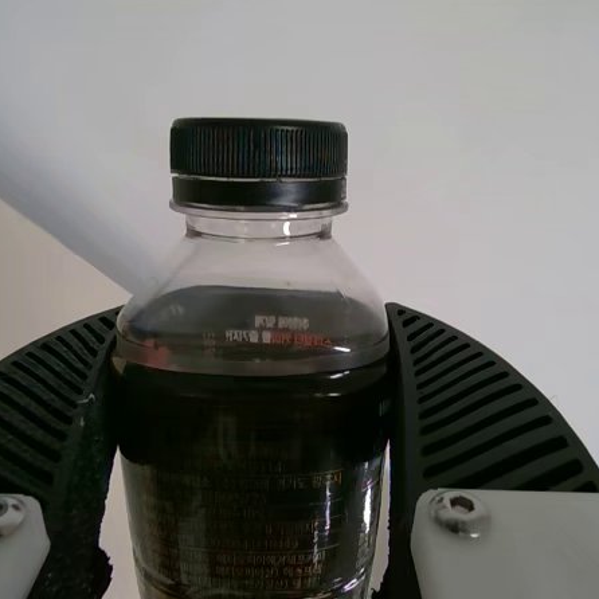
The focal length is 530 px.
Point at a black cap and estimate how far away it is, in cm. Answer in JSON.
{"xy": [265, 164], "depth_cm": 10.0}
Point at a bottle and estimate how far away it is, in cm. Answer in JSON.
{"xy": [250, 403], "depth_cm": 9.4}
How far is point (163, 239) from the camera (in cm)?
62.8
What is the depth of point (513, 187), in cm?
54.6
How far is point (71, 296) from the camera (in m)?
0.576
